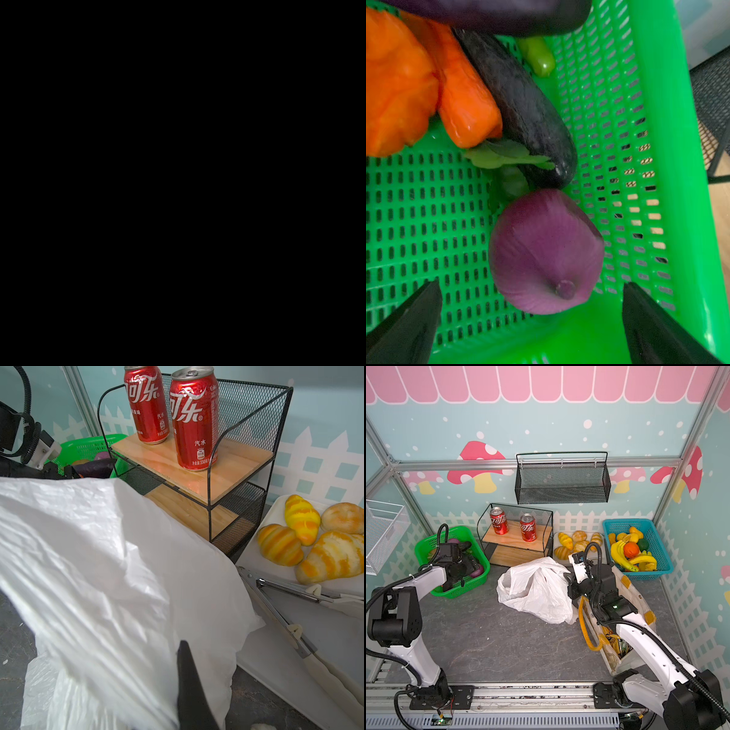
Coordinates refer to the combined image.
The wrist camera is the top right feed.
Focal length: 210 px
* **closer to camera (the rounded purple onion at pixel (545, 251) vs the dark aubergine at pixel (527, 118)):** the rounded purple onion
* **width across the rounded purple onion at pixel (545, 251):** 6.7 cm
* **the perforated green basket at pixel (677, 159) / the dark aubergine at pixel (527, 118) distance:** 9.0 cm
* **closest to lens, the smooth carrot at pixel (468, 105) or the perforated green basket at pixel (677, 159):** the perforated green basket
